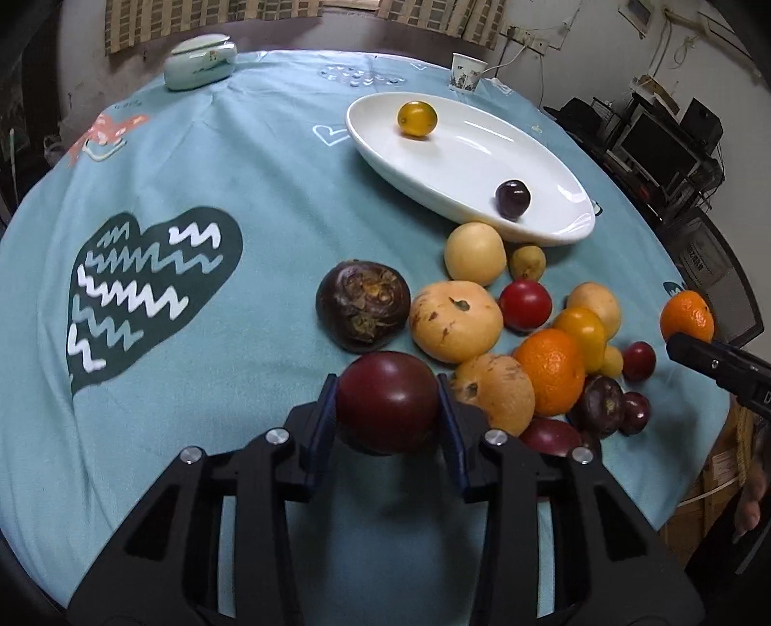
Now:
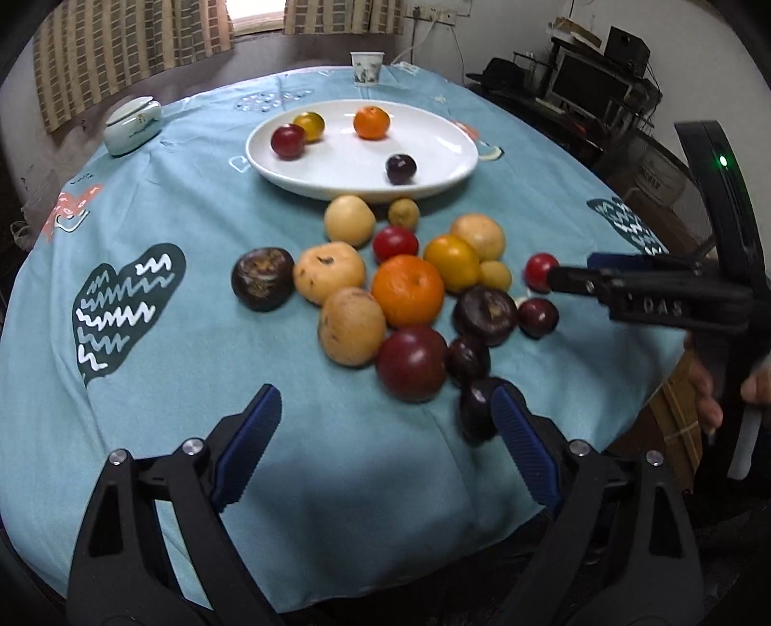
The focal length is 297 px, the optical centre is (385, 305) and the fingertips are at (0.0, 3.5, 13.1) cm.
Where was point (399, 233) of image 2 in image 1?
[534, 291]
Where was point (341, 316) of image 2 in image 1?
[507, 392]
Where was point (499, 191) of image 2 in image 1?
[602, 255]
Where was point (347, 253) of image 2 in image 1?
[486, 301]
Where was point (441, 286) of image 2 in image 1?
[583, 372]
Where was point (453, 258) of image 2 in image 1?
[593, 341]
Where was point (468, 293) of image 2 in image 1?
[592, 380]
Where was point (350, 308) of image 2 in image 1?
[519, 385]
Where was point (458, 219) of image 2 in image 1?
[585, 286]
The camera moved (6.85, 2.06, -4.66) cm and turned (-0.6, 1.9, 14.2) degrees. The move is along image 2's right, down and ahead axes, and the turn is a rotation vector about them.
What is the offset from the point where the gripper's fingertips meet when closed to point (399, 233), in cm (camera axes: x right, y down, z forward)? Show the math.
In image 1: (534, 291)
Lens distortion: too large to triangulate
Depth by eye ≈ 20.3 cm
Right of the camera ≈ 1.0 cm
Down from the camera ≈ -5.1 cm
Offset = (right, down, depth) − fingertips = (1.0, -5.1, 20.3) − (0.0, 3.5, 13.1) = (1.0, -8.6, 7.2) cm
If I closed now, would that point be between the fingertips? no
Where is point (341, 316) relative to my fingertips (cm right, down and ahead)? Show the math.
In image 1: (507, 392)
Lens distortion: small
Corrected for the turn = (507, 392) rotated by (0.6, -1.9, -14.2) degrees = (512, 357)
Parallax in x = 512 − 341 = 171 px
Pixels from centre = 512 − 385 = 127 px
Depth = (focal length × move right − pixels from centre × move ahead) / parallax = (297 × 6.85 − 127 × (-4.66)) / 171 = (2034.45 − (-591.82)) / 171 = 2626.27 / 171 = 15.4 cm
Right of the camera = (x − centre x) × depth / focal length = (341 − 385) × 15.4 / 297 = -2.3 cm
Down from the camera = (y − centre y) × depth / focal length = (316 − 305) × 15.4 / 297 = 0.6 cm
Offset = (right, down, depth) − fingertips = (-2.3, 0.6, 15.4) − (0.0, 3.5, 13.1) = (-2.3, -2.9, 2.3) cm
If I closed now, would that point be between the fingertips? no
